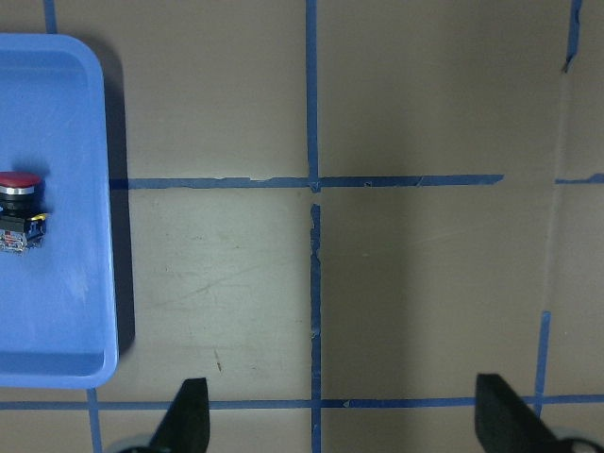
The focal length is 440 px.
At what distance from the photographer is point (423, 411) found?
0.476 metres

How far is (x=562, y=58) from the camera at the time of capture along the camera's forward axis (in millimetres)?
408

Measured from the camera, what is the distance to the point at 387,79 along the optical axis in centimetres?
41.0

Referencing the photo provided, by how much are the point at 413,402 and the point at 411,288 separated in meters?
0.130

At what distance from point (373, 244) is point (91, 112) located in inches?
11.37

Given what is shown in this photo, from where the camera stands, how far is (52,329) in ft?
1.470

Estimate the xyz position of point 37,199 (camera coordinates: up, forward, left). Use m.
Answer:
(0.025, 0.425, 0.262)

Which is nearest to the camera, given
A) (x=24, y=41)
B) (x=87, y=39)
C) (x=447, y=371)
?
(x=24, y=41)

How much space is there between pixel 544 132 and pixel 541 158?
2.4cm

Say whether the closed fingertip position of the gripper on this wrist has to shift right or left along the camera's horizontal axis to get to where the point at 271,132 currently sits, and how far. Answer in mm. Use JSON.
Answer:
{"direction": "left", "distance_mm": 45}

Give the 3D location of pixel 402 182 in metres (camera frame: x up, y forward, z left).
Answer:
(0.042, 0.428, -0.094)

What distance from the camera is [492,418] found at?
0.434 ft

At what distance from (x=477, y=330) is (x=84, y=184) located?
423 millimetres

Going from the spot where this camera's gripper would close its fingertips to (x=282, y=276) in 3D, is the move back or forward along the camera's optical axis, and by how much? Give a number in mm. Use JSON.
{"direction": "forward", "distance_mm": 284}

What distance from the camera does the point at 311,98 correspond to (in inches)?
16.23

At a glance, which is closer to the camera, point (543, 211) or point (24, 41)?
point (24, 41)

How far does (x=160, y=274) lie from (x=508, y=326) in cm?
36.4

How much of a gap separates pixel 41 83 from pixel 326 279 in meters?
0.328

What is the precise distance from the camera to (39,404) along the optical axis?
46.8 cm

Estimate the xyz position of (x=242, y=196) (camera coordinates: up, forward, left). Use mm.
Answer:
(28, 429, 63)

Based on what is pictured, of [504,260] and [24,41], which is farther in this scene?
[504,260]

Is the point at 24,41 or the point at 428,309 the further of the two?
the point at 428,309

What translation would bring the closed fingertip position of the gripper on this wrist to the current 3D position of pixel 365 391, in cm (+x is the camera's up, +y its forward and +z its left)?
(-12.0, 30.9, -5.2)

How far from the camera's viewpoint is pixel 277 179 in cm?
42.6

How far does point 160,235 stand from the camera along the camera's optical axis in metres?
0.434

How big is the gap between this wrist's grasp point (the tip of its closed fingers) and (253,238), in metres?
0.287

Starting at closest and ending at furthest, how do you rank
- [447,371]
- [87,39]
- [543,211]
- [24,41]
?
[24,41], [87,39], [543,211], [447,371]
